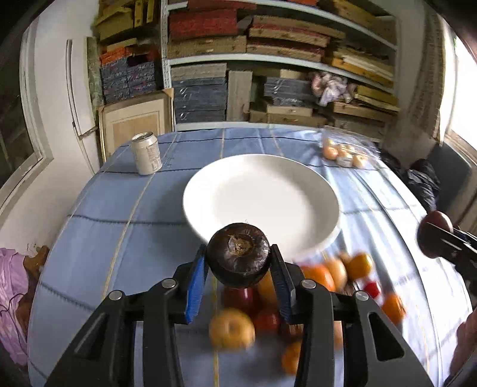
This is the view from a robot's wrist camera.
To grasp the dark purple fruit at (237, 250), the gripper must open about thirty-six millimetres.
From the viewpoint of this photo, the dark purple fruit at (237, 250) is one hundred five millimetres away.
